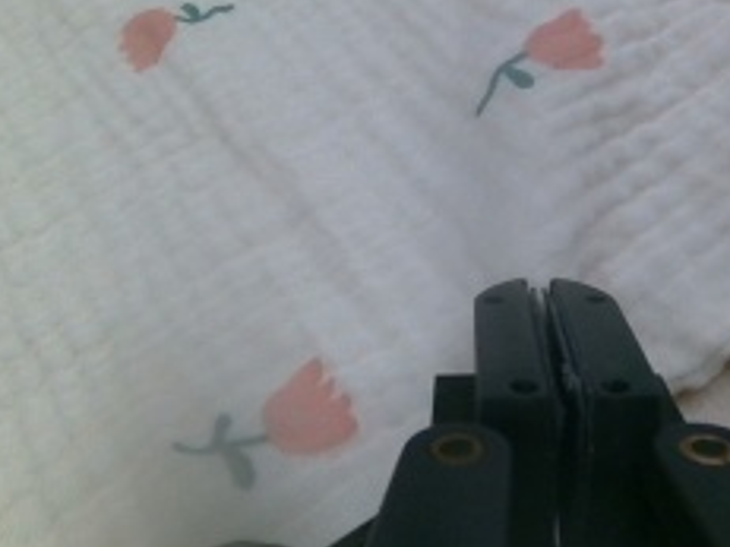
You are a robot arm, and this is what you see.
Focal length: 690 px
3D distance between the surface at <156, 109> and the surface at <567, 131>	101 millimetres
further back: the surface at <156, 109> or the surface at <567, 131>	the surface at <156, 109>
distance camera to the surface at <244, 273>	132 millimetres
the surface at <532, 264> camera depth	110 millimetres
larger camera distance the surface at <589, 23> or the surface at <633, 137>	the surface at <589, 23>
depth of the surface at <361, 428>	104 millimetres
